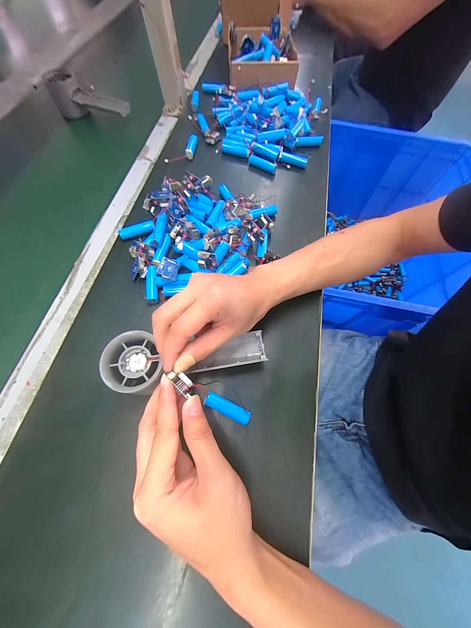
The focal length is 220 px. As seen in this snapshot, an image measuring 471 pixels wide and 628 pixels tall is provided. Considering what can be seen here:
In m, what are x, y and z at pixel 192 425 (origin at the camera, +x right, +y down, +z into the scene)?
(-0.034, 0.088, 0.175)

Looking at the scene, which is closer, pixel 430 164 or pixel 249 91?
pixel 249 91

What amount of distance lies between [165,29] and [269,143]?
233 millimetres

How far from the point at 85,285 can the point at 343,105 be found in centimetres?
105.6

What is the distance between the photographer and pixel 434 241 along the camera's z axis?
0.271 metres

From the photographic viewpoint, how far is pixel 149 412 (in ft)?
0.609

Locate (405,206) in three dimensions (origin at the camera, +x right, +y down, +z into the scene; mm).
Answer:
(589, -374, 776)

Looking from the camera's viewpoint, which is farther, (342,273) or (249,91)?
(249,91)

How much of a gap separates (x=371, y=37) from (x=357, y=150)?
355mm

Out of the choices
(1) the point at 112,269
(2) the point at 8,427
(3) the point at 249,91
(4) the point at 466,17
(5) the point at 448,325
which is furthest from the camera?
(4) the point at 466,17

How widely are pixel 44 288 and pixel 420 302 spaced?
1.272 m

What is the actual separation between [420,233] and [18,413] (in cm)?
50.5

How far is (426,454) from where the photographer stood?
0.280m

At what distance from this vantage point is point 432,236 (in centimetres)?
27.0

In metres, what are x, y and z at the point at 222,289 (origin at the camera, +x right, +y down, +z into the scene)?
(-0.011, -0.021, 0.187)

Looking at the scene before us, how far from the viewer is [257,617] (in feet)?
0.488

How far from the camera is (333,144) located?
2.086 ft

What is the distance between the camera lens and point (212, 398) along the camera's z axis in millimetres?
231

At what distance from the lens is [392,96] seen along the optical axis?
2.230ft

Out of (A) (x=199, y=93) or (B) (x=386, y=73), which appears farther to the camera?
(B) (x=386, y=73)

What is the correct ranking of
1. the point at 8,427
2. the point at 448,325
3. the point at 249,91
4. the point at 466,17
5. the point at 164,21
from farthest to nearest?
the point at 466,17
the point at 249,91
the point at 164,21
the point at 448,325
the point at 8,427

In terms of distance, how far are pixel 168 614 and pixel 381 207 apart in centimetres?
109.7

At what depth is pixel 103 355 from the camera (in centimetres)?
20.7
